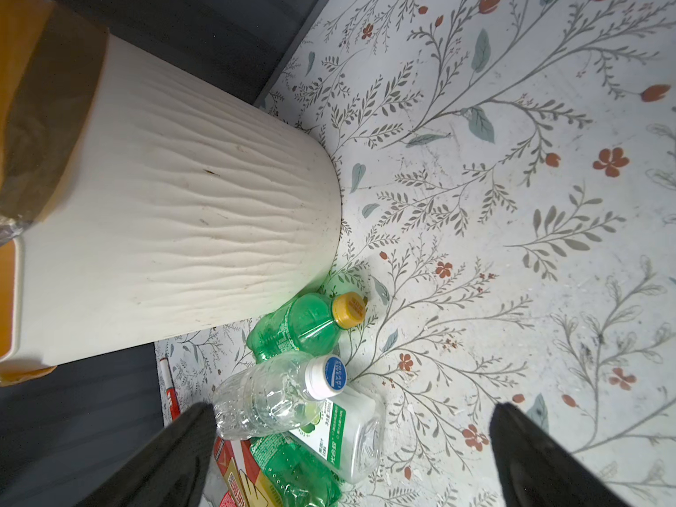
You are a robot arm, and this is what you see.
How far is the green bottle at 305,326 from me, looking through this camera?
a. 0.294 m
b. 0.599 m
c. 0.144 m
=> a
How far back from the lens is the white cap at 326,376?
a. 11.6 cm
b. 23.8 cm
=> b
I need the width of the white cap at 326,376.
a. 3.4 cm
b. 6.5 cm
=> a
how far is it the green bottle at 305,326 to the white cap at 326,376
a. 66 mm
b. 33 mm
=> a
